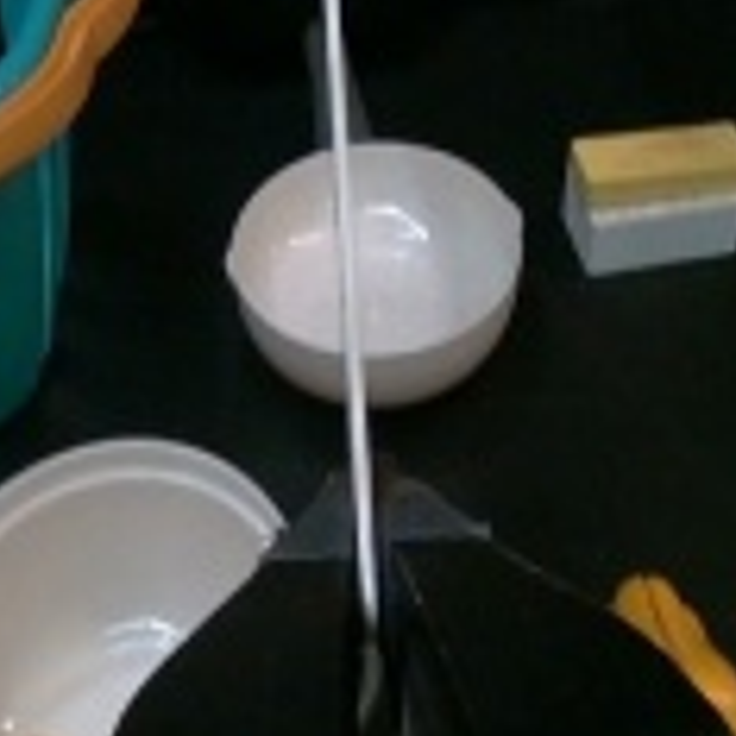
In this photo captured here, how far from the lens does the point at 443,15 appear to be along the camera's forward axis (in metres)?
0.54

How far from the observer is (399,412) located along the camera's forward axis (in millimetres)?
365

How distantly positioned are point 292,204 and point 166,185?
0.08 meters

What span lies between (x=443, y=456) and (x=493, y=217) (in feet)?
0.26

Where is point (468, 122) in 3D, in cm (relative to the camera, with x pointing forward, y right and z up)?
(47.7, 4.8, 8.9)

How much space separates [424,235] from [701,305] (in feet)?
0.37

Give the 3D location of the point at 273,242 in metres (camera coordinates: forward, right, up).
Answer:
(0.394, -0.038, 0.038)

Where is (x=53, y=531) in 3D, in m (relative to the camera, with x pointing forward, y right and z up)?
(0.282, -0.091, -0.035)

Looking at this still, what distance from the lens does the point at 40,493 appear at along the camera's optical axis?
0.28m

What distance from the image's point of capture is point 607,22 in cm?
53.2

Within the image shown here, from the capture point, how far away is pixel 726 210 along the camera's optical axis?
0.41 meters

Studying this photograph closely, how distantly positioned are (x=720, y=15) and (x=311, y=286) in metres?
0.28

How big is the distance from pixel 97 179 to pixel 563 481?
0.786ft

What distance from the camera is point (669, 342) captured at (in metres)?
0.39

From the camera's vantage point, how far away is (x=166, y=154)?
0.46 metres

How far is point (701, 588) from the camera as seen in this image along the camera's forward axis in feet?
1.05

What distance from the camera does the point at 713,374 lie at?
377 mm

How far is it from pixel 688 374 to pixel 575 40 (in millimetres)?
195
